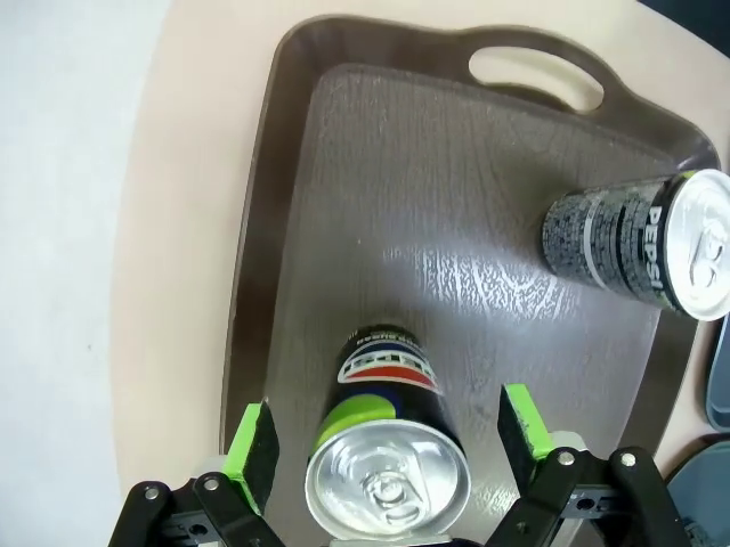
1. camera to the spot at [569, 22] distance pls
20.4 cm
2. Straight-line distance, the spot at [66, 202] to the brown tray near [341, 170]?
18.7 cm
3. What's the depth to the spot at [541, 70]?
20.7 cm
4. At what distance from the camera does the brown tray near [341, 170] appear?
21.6 cm
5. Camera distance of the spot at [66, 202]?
22.2 cm
